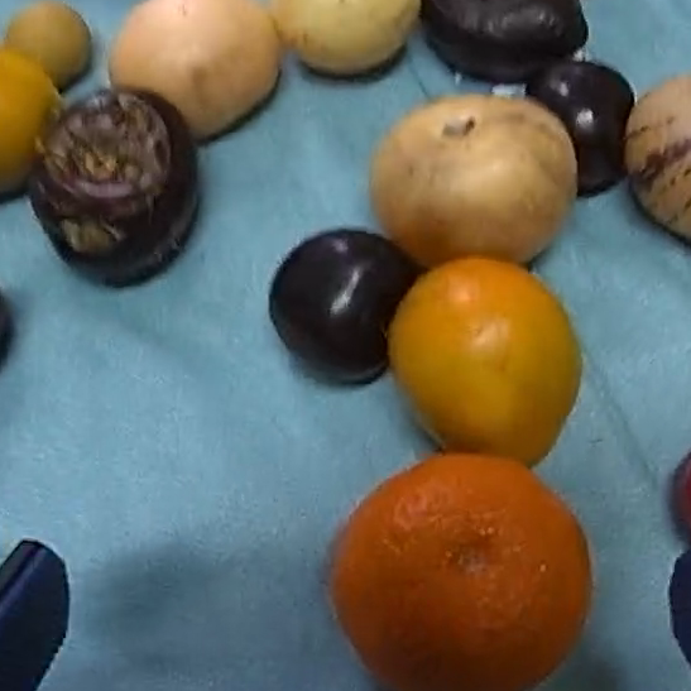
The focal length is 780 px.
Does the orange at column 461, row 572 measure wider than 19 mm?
yes

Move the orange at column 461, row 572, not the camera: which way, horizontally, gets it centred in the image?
left

